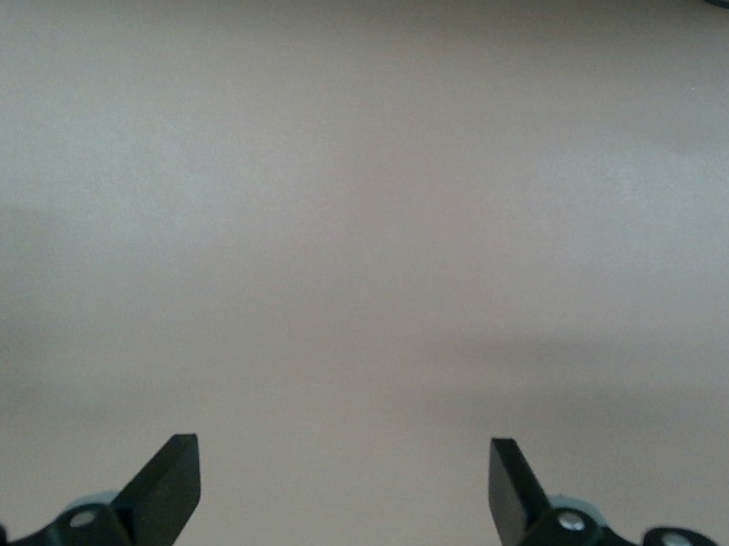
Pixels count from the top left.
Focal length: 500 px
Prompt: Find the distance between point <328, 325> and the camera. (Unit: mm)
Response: approx. 530 mm

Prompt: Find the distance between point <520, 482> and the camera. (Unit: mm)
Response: approx. 119 mm

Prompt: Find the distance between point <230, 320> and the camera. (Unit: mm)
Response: approx. 530 mm

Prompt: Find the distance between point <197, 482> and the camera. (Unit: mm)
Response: approx. 150 mm

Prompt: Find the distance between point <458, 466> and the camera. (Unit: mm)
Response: approx. 536 mm

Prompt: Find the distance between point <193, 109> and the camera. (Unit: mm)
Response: approx. 518 mm

